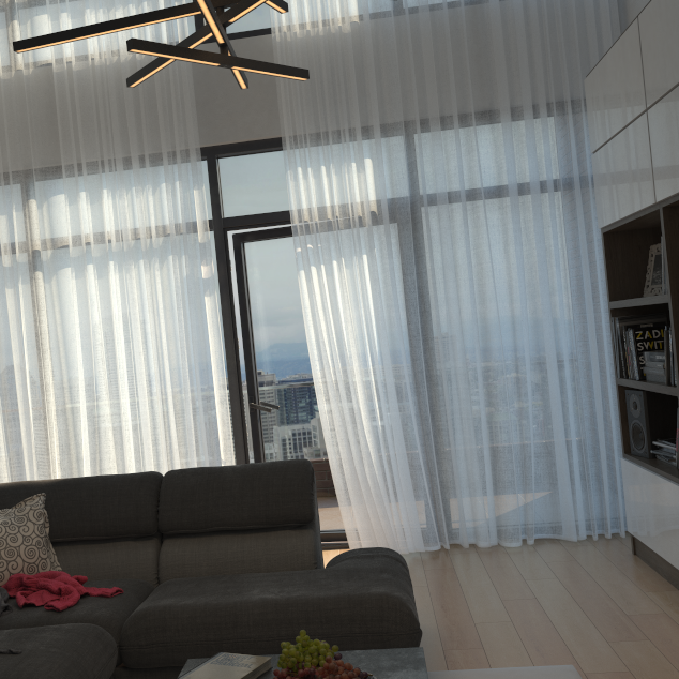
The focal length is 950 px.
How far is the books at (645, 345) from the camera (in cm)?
455.7
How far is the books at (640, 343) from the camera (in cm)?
481.4
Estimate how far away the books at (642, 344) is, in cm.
472.5
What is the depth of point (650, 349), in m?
4.59
